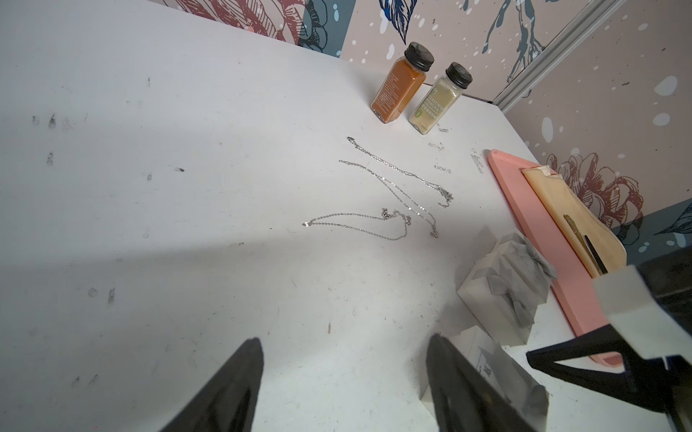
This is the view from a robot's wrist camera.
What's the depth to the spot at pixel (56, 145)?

The spot at pixel (56, 145) sits about 7.6 inches away.

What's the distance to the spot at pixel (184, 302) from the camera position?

Estimated at 7.1 inches.

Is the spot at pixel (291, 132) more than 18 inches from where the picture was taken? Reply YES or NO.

NO.

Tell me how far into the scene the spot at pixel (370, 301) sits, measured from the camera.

9.6 inches, roughly.

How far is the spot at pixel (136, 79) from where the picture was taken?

It's about 9.9 inches away.

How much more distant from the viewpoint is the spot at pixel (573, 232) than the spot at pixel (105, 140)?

About 11.2 inches further away.

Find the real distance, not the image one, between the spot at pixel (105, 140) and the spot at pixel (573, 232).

They're about 29.1 inches apart.

